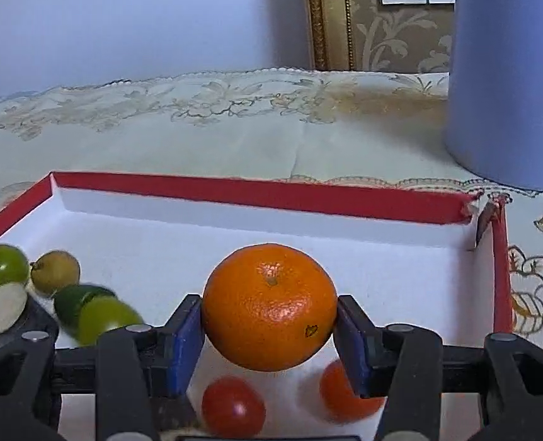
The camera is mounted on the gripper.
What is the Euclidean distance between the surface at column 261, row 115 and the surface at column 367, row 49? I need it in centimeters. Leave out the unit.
43
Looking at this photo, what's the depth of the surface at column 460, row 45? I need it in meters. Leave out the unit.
0.33
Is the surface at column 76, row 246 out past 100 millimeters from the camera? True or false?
true
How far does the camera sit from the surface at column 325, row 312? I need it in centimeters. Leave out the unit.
12
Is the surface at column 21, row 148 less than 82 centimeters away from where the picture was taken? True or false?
true
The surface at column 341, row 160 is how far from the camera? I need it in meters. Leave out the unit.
0.38
